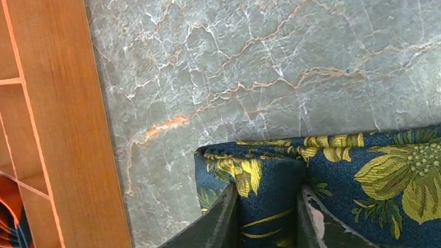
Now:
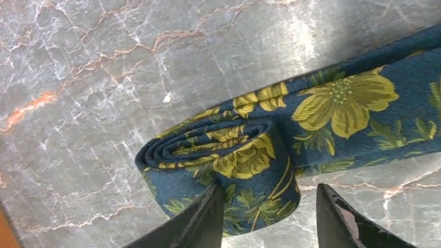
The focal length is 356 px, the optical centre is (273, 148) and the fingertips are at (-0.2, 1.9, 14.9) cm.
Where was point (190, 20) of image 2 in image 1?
[349, 56]
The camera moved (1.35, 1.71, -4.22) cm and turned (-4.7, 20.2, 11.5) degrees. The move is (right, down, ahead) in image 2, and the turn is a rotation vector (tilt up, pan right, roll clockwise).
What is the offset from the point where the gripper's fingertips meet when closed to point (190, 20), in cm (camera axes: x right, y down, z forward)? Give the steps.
Match in image 1: (349, 56)
Lens distortion: small
Without the rotation = (349, 56) rotated by (4.7, -20.2, -11.5) degrees = (200, 23)
Shift in x = 200 - 190 = 10 px
Pixels from centre = 200 - 273 = -73 px
Depth = (focal length * move right - pixels from centre * move ahead) / shift = (356 * 1.35 - (-73) * (-4.22)) / 10 = (480.6 - 308.06) / 10 = 172.54 / 10 = 17.3 cm
Right of the camera = (x - centre x) * depth / focal length = (190 - 273) * 17.3 / 356 = -4.0 cm
Down from the camera = (y - centre y) * depth / focal length = (20 - 148) * 17.3 / 356 = -6.2 cm
Offset = (right, down, depth) - fingertips = (-4.0, -6.2, 17.3) - (-0.2, 1.9, 14.9) = (-3.8, -8.1, 2.4) cm
Between the fingers? no
